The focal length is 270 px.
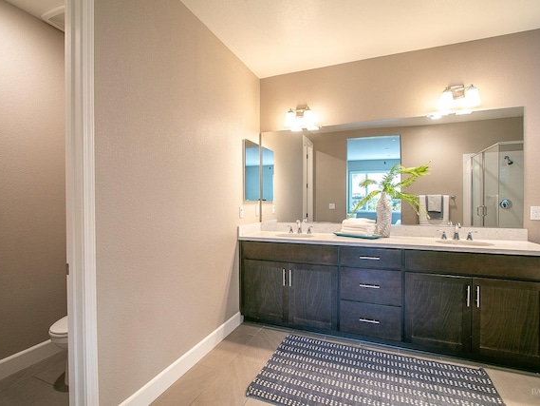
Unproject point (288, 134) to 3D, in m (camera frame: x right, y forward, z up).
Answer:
(0.20, 3.10, 0.77)

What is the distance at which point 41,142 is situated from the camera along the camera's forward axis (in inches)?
82.1

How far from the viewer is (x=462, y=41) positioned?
2.49m

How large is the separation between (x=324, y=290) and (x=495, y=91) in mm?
2278

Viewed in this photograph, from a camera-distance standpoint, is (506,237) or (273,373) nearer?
(273,373)

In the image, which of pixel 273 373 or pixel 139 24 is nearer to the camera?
pixel 139 24

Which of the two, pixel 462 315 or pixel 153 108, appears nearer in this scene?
pixel 153 108

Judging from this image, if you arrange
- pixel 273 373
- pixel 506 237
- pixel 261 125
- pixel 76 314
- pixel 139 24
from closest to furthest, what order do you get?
pixel 76 314 → pixel 139 24 → pixel 273 373 → pixel 506 237 → pixel 261 125

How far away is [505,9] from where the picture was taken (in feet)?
6.82

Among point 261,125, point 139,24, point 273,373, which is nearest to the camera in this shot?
point 139,24

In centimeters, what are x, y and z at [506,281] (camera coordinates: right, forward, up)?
(165, 197, -55)

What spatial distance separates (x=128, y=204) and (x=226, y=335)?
155 centimetres

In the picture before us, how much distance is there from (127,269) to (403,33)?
276 centimetres

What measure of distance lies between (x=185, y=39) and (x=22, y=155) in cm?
148

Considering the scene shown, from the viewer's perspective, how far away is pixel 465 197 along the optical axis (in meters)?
2.56

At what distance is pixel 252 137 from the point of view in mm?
3018

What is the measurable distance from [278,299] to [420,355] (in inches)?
46.7

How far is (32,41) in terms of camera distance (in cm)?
200

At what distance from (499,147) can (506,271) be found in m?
1.15

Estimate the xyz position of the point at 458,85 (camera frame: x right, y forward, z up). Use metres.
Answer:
(1.70, 2.53, 1.06)

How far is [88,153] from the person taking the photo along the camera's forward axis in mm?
1283

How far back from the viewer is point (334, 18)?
213 cm

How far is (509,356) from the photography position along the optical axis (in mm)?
1959
